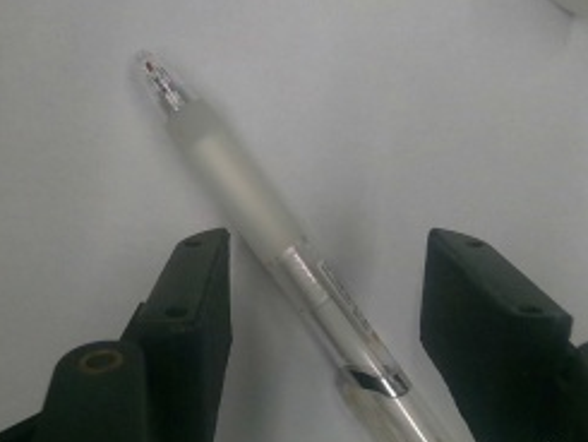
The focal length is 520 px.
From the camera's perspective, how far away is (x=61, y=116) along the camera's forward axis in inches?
4.70

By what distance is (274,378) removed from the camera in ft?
0.416

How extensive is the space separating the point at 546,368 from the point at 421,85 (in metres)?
0.078

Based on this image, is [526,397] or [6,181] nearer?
[526,397]

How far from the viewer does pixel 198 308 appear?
0.072 meters

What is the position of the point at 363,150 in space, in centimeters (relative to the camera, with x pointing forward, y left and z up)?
(12.8, -1.7, 1.7)

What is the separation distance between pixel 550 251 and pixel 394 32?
67 mm

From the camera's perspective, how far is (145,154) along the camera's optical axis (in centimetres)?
12.2

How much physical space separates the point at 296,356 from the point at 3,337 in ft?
0.230

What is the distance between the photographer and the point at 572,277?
0.442ft

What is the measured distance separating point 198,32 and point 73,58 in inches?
1.16

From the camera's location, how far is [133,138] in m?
0.122

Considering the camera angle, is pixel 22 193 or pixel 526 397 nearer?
pixel 526 397

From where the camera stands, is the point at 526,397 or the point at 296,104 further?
the point at 296,104

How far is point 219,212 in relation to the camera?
0.125m

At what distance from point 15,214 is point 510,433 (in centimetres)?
11.0

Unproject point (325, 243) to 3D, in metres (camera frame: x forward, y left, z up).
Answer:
(0.128, -0.007, -0.006)

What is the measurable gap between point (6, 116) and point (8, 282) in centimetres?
3.9

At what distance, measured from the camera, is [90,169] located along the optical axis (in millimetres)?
120

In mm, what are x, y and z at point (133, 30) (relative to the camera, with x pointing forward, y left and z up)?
(121, 37, 44)

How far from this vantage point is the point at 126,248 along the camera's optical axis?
122 mm
